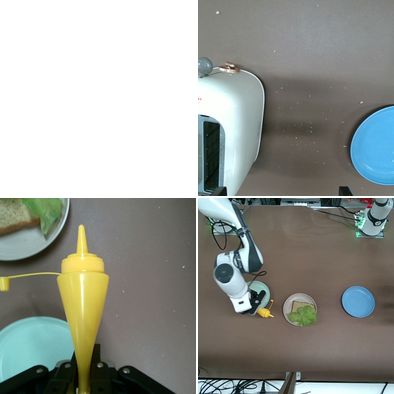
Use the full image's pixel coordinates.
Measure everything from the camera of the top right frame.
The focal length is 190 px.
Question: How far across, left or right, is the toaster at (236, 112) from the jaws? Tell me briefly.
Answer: 7.5 centimetres to the left, approximately.

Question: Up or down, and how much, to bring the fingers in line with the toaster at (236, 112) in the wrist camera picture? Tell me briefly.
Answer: Should be 6.2 centimetres up.

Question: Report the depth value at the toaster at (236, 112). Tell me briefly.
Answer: 27.2 centimetres, roughly.

